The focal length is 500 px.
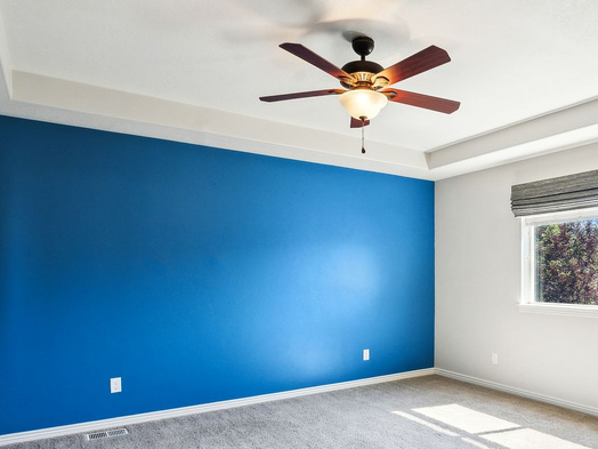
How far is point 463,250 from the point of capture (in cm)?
535

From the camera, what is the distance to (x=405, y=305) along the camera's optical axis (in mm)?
5555

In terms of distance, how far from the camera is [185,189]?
15.2ft

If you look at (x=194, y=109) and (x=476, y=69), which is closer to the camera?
(x=476, y=69)

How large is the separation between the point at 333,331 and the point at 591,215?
2.75 m

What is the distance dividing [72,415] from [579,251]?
443cm

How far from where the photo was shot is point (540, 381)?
13.9 ft

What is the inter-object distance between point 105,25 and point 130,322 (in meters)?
2.31

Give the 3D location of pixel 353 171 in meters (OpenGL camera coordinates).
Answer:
(0.61, 0.55, -5.37)

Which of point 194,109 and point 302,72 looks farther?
point 194,109

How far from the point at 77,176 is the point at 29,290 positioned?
0.93 m

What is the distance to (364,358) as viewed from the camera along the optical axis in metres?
5.25

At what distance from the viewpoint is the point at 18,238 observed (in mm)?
4114

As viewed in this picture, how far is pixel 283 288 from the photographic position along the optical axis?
16.2ft

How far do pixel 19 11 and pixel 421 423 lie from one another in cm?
363

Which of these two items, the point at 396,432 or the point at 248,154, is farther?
the point at 248,154

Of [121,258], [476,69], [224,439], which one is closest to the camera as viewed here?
[476,69]

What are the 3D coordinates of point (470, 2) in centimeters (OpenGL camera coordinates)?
(85, 108, -242)

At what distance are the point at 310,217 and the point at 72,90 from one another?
2.19 m

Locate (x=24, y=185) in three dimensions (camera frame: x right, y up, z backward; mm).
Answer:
(-1939, 250, -4175)

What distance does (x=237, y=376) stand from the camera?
4.65 meters

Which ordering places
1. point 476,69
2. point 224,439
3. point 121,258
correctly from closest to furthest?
1. point 476,69
2. point 224,439
3. point 121,258

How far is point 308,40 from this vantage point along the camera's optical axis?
2971mm
